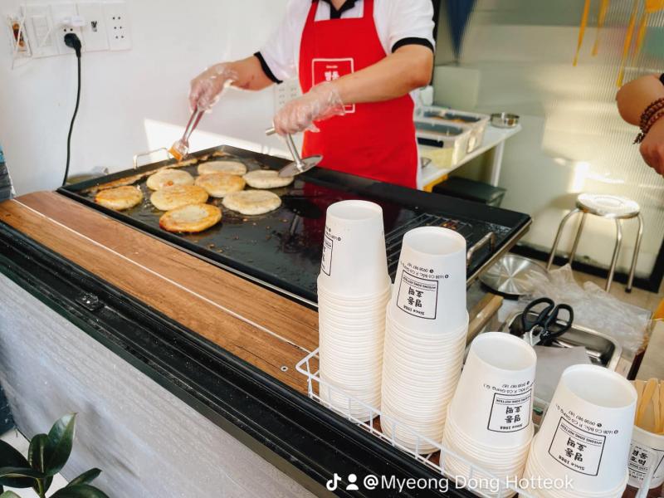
The maximum extent of the black griddle at column 304, row 222 is roughly 841 millimeters.
The black power cable at column 75, row 46 and the stainless steel tray at column 579, row 338 are 1137 millimeters apart.
